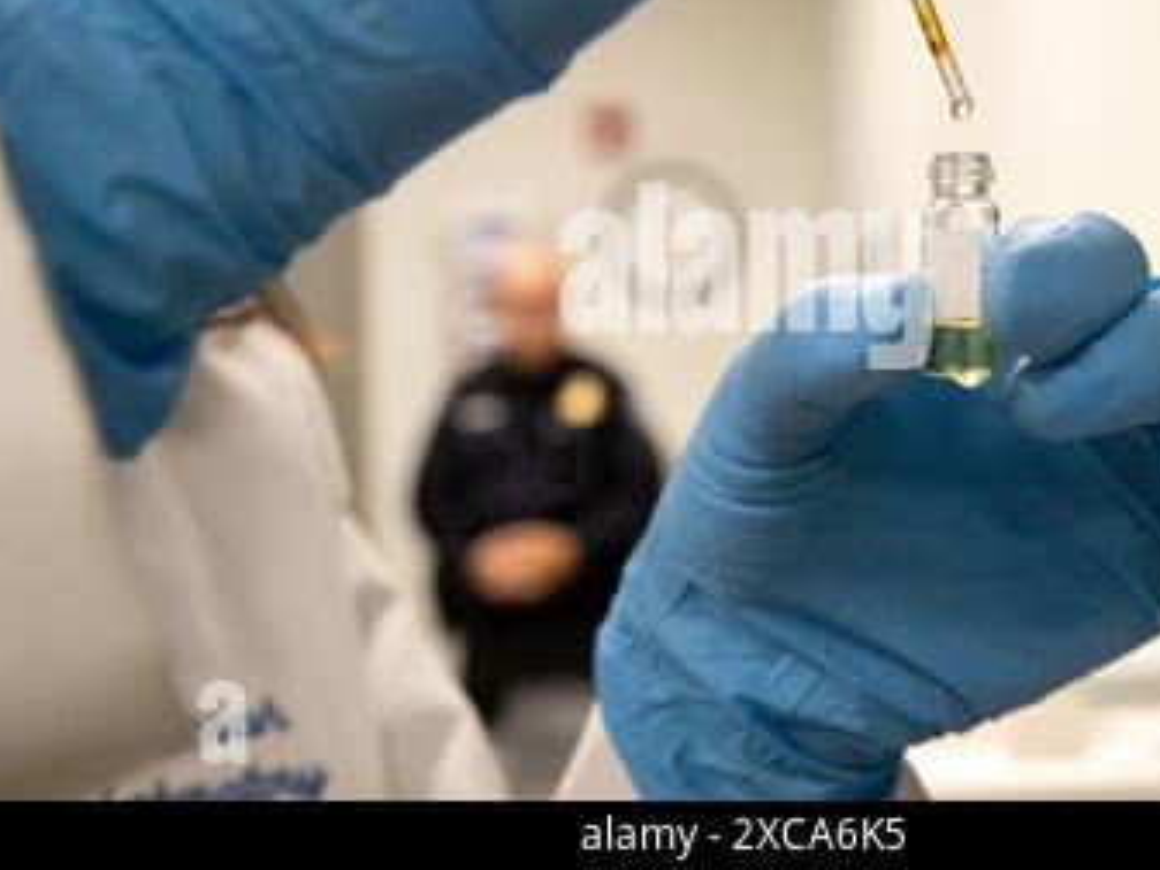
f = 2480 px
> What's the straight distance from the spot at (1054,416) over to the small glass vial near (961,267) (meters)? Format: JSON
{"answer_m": 0.024}
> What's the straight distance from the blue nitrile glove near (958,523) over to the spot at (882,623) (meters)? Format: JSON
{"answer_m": 0.020}
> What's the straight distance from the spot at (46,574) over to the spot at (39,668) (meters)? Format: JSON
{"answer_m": 0.013}
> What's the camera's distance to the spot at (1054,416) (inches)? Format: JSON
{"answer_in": 13.1}
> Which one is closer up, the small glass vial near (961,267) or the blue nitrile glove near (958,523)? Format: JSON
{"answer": "small glass vial"}
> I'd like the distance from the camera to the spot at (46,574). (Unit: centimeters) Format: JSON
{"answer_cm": 35.0}
